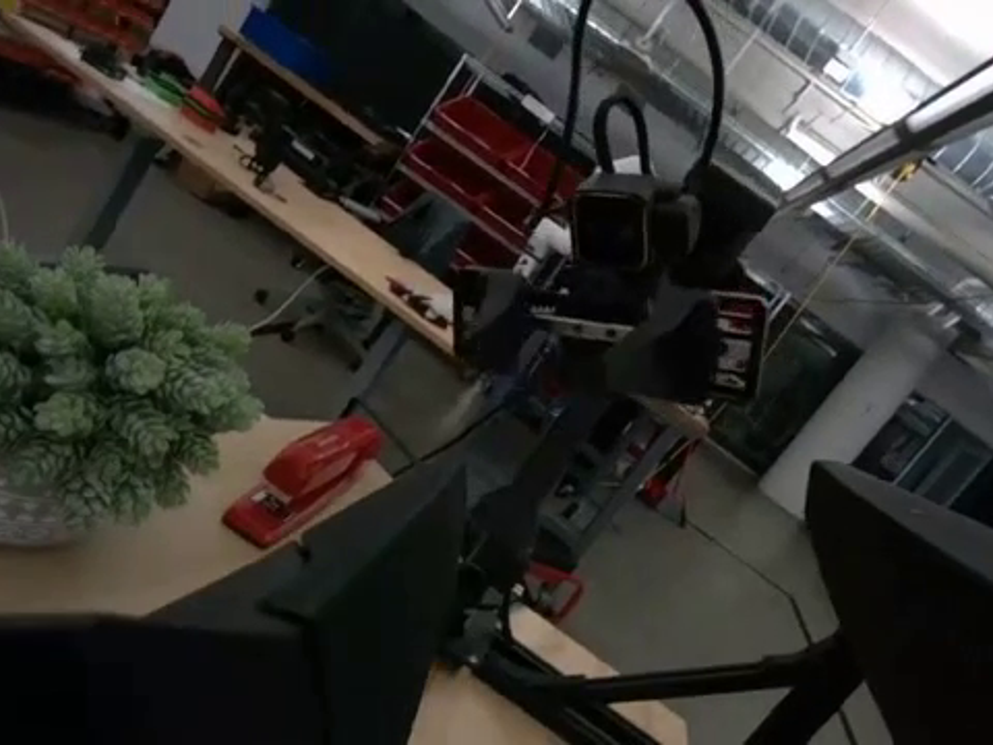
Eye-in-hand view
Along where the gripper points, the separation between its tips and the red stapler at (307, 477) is 12.7 in.
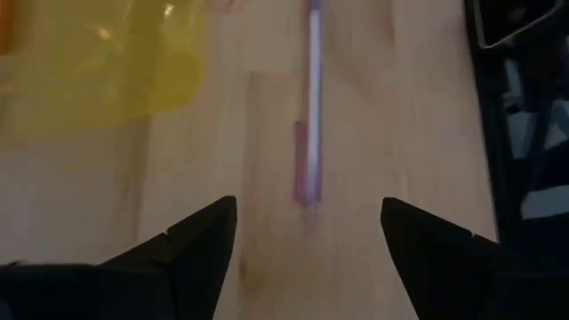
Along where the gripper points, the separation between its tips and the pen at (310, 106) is 2.6 in.
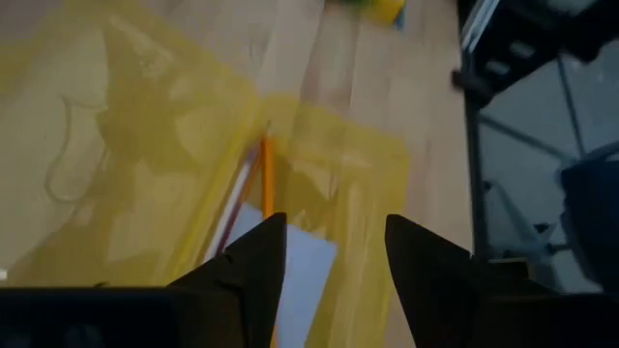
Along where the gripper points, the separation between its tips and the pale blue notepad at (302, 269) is 3.9 in.
